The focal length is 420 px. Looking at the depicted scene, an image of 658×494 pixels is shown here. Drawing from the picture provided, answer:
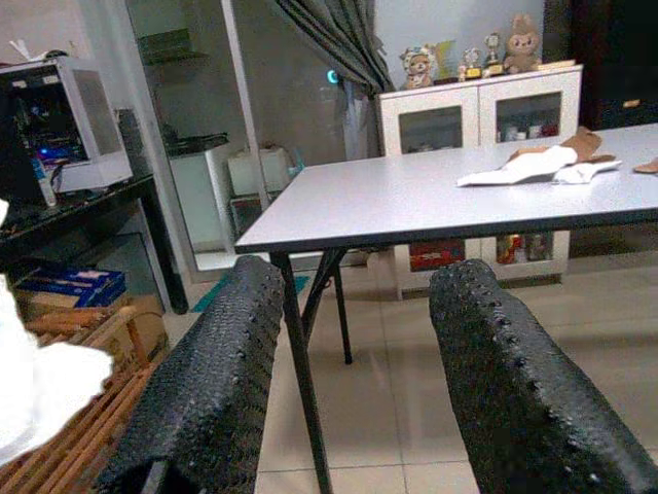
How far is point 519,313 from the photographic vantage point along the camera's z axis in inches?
3.00

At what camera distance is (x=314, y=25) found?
170.4 cm

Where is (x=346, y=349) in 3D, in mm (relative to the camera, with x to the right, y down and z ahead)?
(69, 364, 1429)

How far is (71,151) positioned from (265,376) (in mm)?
1724

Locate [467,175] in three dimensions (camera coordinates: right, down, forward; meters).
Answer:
(0.296, -0.142, 0.876)

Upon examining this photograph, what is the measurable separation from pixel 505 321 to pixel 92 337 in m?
1.077

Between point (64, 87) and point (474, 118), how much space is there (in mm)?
1401

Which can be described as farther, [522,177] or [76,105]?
[76,105]

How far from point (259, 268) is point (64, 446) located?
3.581 feet

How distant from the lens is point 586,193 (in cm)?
66.5

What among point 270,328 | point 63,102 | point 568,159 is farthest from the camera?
point 63,102

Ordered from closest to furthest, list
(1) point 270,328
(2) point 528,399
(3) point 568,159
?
1. (2) point 528,399
2. (1) point 270,328
3. (3) point 568,159

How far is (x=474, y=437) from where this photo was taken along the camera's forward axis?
7.6cm

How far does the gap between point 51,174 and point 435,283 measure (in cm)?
169.5

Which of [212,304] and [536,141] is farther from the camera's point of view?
[536,141]

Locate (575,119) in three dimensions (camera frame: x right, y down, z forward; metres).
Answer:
(0.900, -0.446, 1.496)

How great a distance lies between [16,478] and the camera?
83.6cm

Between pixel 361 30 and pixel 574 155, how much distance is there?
4.031ft

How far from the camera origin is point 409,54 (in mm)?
1668

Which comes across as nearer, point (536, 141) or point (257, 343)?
point (257, 343)

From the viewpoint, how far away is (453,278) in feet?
0.317

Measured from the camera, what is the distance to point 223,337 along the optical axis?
69 millimetres

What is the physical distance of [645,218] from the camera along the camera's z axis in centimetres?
57.7
